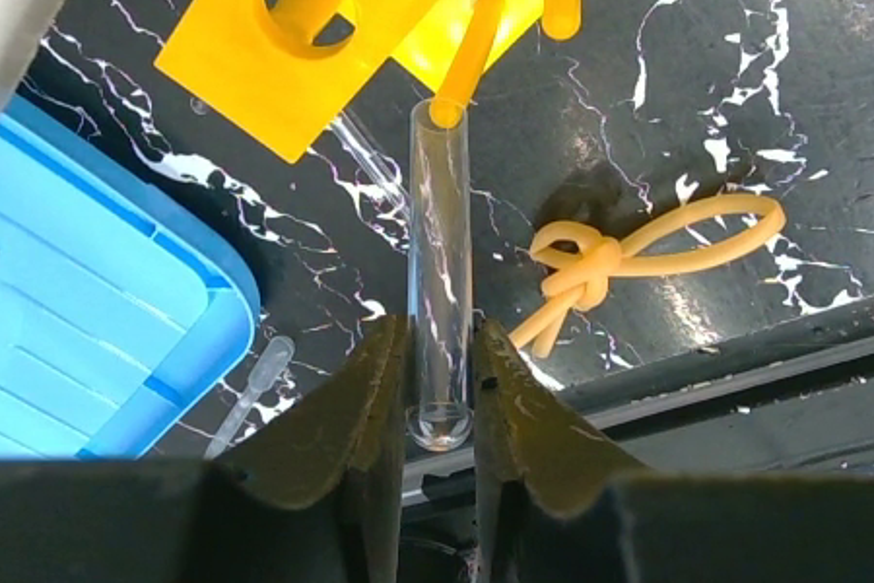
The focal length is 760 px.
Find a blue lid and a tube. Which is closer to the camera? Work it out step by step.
Blue lid: pixel (33, 308), depth ~ 35.3 cm
Tube: pixel (439, 236), depth ~ 14.7 cm
Compare the depths: 14.7 < 35.3
Answer: tube
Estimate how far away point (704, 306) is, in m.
0.306
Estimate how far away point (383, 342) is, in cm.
12.2
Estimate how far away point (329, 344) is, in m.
0.353
